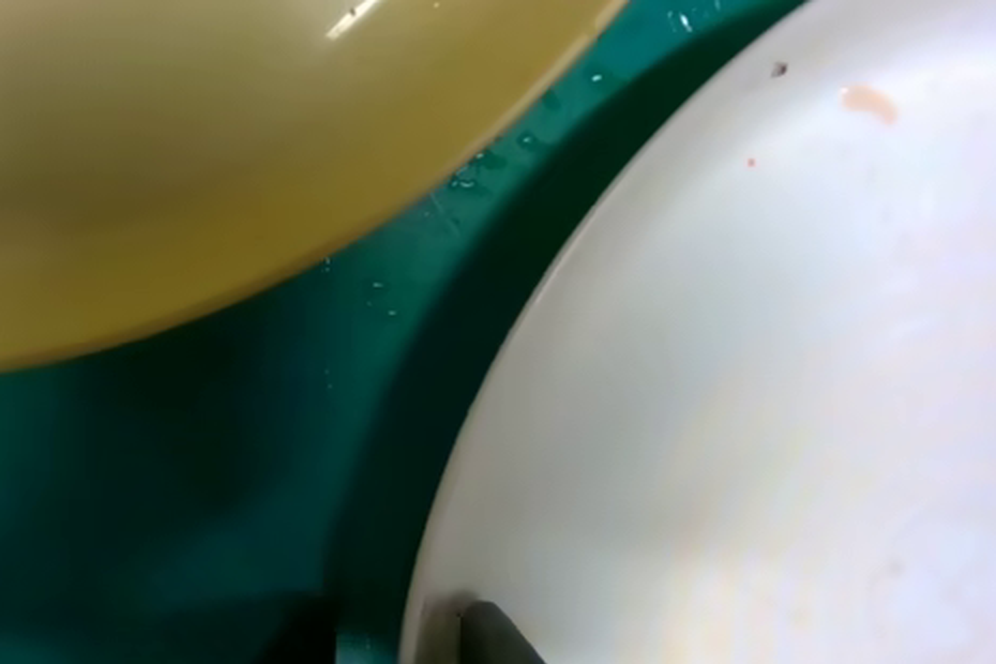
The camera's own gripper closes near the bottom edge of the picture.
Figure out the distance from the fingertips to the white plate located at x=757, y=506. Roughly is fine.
6 cm
